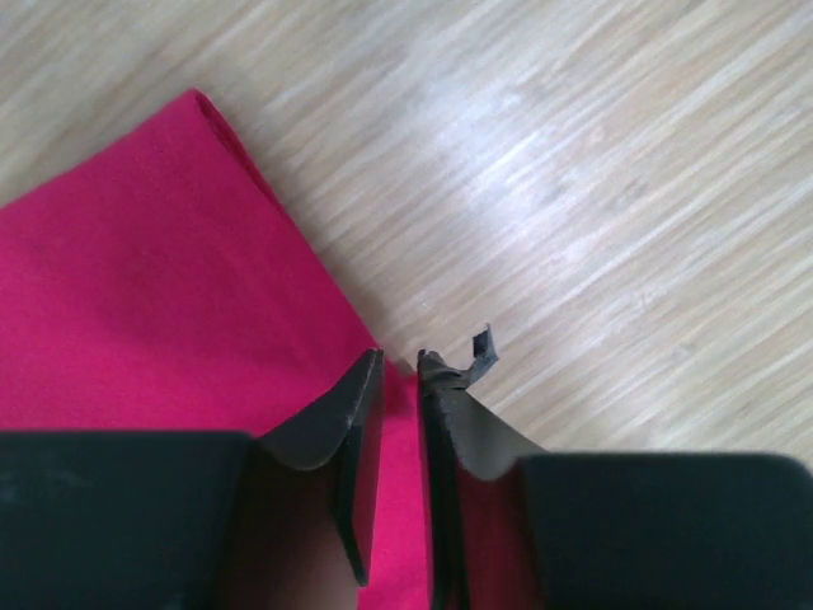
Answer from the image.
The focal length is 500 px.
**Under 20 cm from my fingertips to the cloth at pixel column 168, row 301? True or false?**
true

